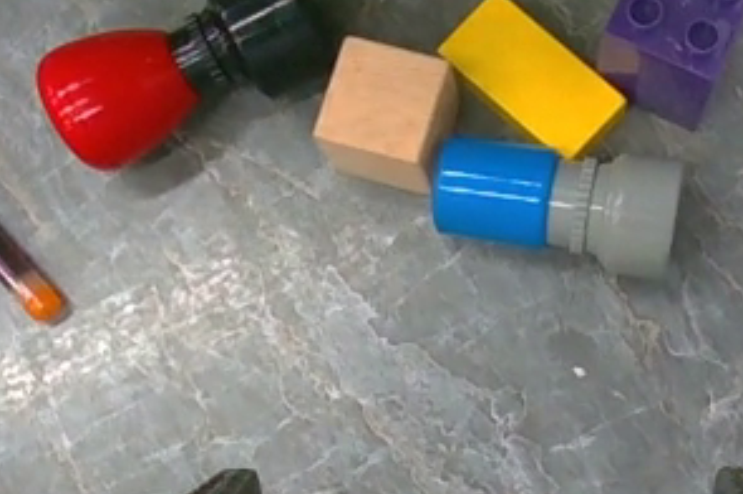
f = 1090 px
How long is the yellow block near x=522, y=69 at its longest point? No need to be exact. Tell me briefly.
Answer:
About 5 cm.
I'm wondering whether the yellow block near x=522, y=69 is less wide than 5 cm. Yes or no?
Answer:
yes
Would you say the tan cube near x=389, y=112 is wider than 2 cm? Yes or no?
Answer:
yes
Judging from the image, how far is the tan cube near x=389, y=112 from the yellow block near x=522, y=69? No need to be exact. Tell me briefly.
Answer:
Estimated: 4 cm.
